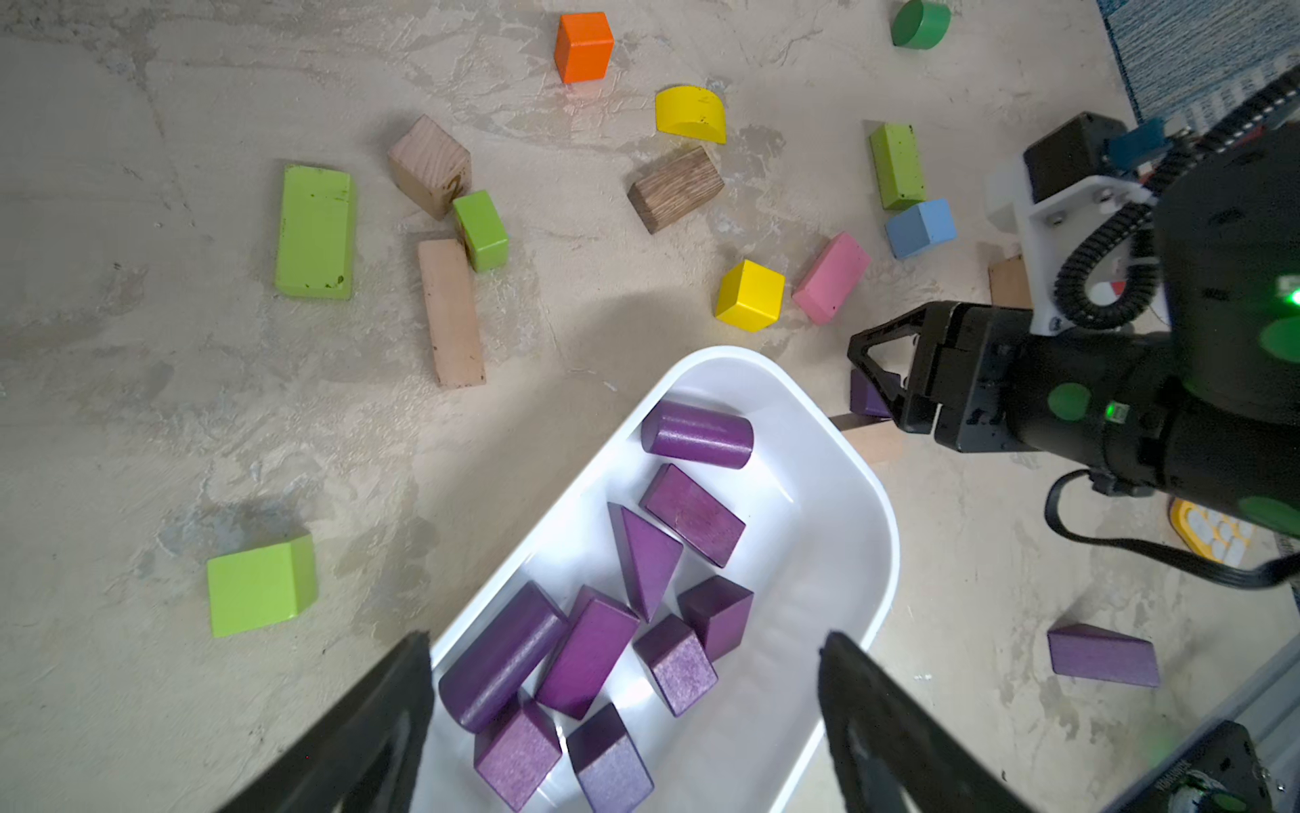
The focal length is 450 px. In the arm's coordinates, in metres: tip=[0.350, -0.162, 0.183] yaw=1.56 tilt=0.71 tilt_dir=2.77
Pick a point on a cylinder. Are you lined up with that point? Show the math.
Cylinder: at (688, 433)
Going straight down, the gripper lands at: (542, 551)
Offset right in the image ≈ 0.073 m
Offset up in the image ≈ 0.059 m
Image right, in the arm's axes = (cos(yaw), sin(yaw)) = (cos(1.56), sin(1.56)) = (0.011, 1.000)
Image up, in the arm's axes = (-sin(yaw), cos(yaw)) = (-1.000, 0.011)
Move = offset right · image right + offset up · image up = 0.073 · (0.011, 1.000) + 0.059 · (-1.000, 0.011) = (-0.058, 0.074) m
Goal = tip + move = (0.350, -0.162) + (-0.058, 0.074) = (0.292, -0.088) m
Length of the move = √((-0.058)² + 0.074²) = 0.094 m
Lined up (within 0.02 m)? 0.094 ≥ 0.02, so no
